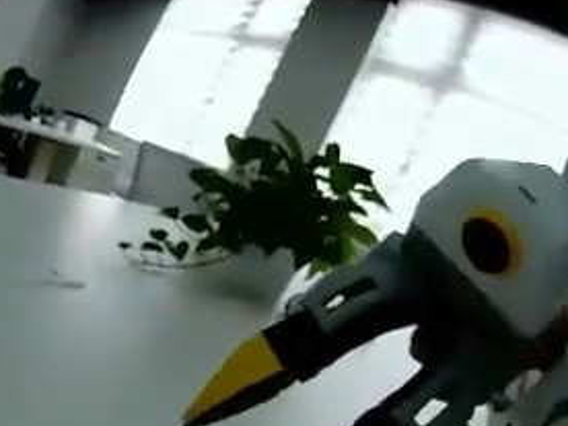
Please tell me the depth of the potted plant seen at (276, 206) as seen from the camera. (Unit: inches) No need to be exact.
around 34 inches
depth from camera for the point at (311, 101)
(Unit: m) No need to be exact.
around 2.91 meters
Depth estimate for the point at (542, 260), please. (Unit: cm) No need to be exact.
around 14 centimeters
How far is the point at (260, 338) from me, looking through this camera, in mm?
around 174 millimeters
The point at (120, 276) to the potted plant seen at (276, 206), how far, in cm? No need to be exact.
around 35 centimeters
